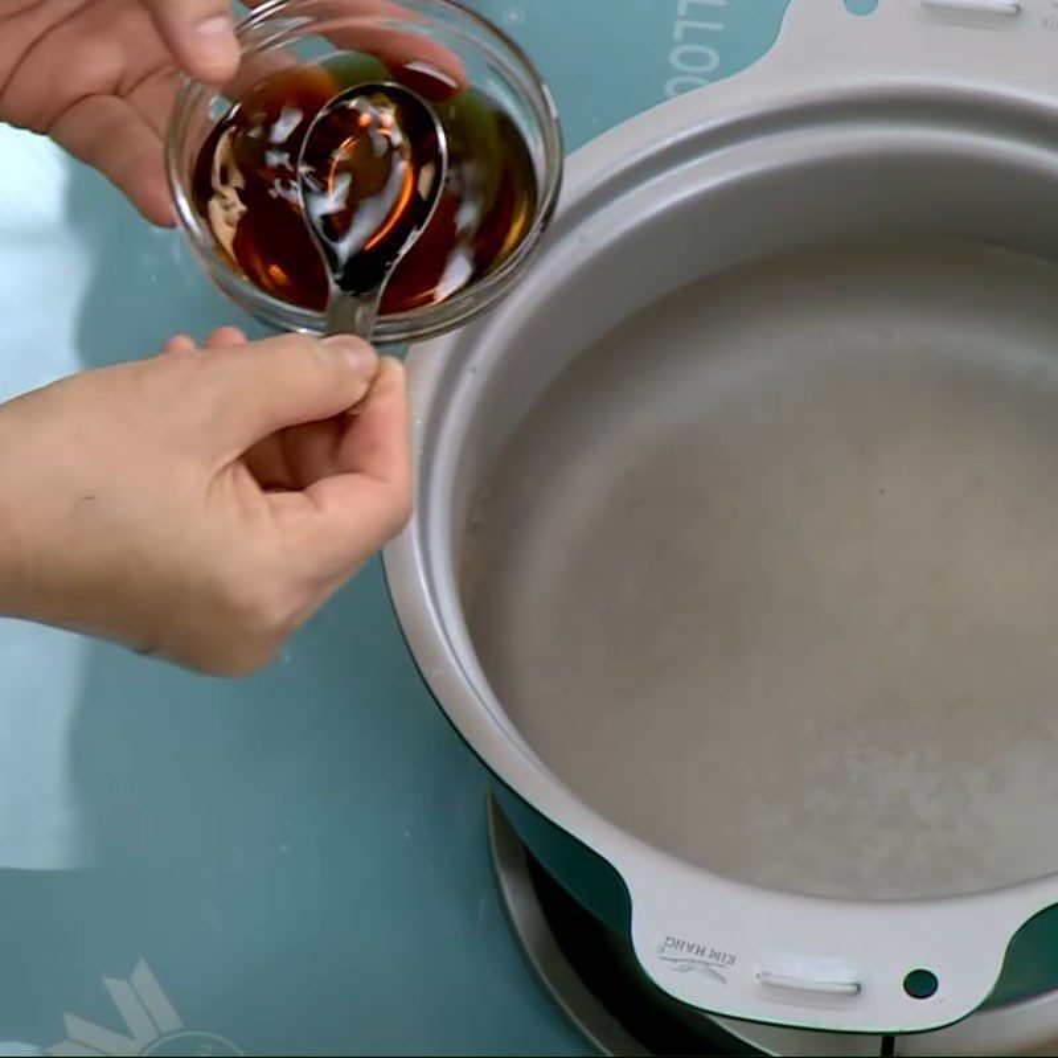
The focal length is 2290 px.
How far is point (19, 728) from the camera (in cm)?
62.7
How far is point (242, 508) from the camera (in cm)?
47.9
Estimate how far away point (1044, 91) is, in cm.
57.6
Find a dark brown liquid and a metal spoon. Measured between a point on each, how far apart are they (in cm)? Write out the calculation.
Dark brown liquid: at (275, 206), depth ≈ 53.3 cm
Metal spoon: at (369, 191), depth ≈ 53.2 cm
Difference in the image plane ≈ 2.2 cm
Depth difference = 53.3 - 53.2 = 0.1 cm
Straight-line distance = sqrt(difference in the image plane^2 + depth difference^2) = sqrt(2.2^2 + 0.1^2) = 2.2 cm
